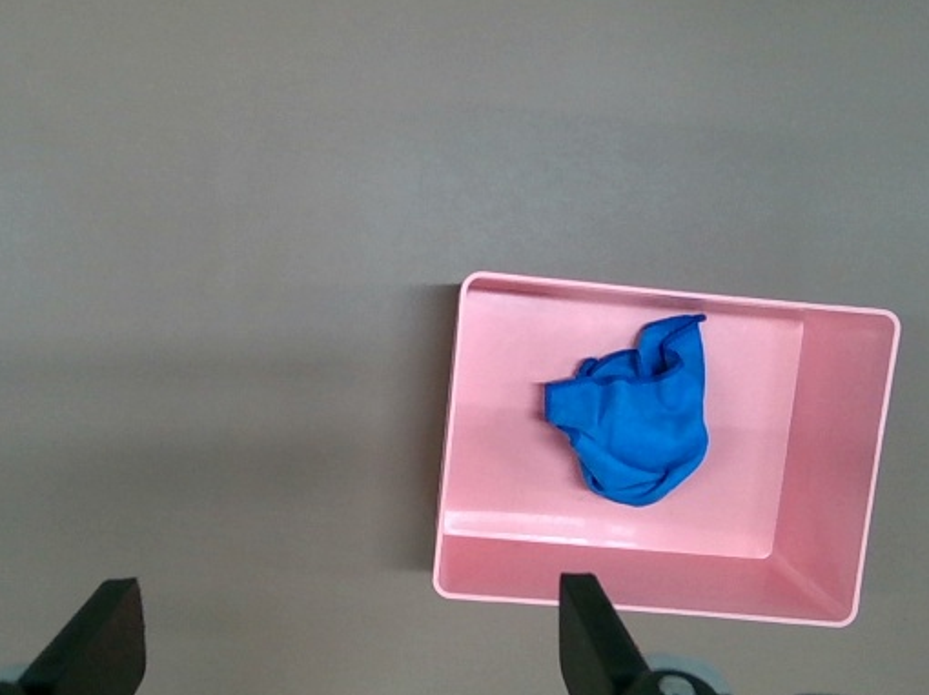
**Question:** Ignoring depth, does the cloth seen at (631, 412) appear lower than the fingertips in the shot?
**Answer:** No.

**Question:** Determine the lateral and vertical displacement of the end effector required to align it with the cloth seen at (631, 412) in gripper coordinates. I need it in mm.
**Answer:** The gripper should go 202 millimetres to the right and 51 millimetres down.

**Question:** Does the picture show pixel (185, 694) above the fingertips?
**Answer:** No.

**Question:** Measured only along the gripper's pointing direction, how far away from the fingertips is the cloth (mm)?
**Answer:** Approximately 396 millimetres.

